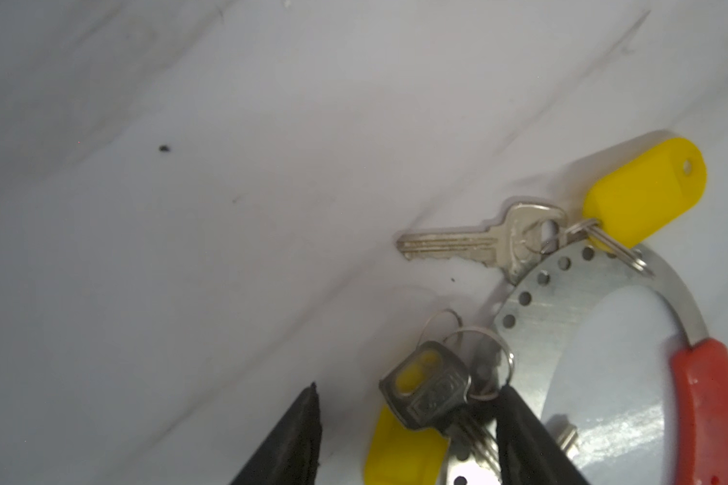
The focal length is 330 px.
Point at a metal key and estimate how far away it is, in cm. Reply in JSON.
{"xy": [506, 247], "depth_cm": 10.3}
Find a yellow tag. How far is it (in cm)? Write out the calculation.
Pixel: (638, 198)
Edge pixels: (627, 163), (667, 222)
Size in the image = sqrt((667 - 627)^2 + (222 - 163)^2) = 71 px
True size: about 2.3 cm
Depth = focal length * true size / size in the image = 330 * 2.3 / 71 = 10.7 cm
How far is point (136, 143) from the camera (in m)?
0.094
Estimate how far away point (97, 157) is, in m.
0.094
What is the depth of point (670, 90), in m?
0.108
